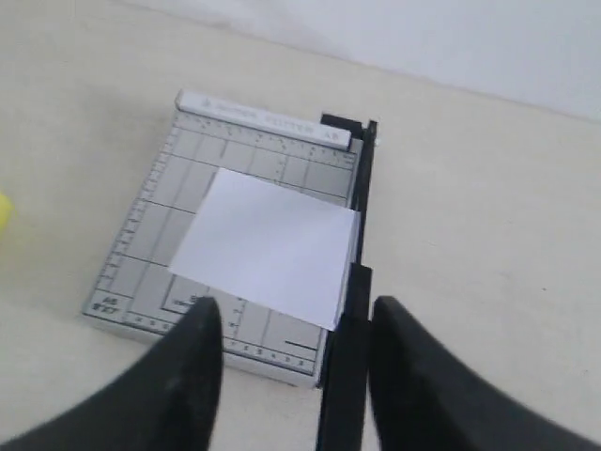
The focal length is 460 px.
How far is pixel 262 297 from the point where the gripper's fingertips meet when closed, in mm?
238

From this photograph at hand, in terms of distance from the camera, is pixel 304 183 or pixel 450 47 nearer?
pixel 304 183

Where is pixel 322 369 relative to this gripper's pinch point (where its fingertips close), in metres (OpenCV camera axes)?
(0.017, 0.085, 0.210)

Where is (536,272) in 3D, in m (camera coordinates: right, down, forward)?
(0.216, 0.060, 0.424)

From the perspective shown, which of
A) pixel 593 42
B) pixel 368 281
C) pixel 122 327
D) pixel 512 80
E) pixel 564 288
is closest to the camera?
pixel 368 281

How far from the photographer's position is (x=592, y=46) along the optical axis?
449 millimetres

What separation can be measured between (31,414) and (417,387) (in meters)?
0.356

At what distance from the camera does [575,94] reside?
1.641ft

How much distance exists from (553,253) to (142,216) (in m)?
0.372

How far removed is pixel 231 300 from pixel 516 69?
1.253 feet

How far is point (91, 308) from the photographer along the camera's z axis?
1.116ft

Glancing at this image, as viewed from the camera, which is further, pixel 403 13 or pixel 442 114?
pixel 442 114

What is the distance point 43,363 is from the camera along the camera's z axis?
0.355 metres

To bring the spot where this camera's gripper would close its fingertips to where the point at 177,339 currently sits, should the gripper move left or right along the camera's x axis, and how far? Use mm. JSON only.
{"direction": "left", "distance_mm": 23}

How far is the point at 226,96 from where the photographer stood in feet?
1.656

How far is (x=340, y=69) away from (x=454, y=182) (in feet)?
0.614

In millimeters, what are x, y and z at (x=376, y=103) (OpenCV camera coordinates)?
(86, -113, 516)

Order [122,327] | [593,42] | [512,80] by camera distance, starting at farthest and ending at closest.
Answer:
[512,80], [593,42], [122,327]

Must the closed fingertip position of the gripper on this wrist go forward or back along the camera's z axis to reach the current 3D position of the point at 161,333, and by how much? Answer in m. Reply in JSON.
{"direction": "forward", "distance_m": 0.215}

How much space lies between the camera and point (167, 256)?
36.5 centimetres

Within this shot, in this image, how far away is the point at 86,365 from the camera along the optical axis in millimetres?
357

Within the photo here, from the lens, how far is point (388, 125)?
501 mm

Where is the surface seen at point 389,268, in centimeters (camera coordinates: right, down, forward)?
(8.1, 5.6, 41.5)

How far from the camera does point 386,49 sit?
515mm

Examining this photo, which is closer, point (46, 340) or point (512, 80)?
point (46, 340)

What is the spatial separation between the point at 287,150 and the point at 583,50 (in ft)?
1.003

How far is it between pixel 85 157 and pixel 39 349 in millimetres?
182
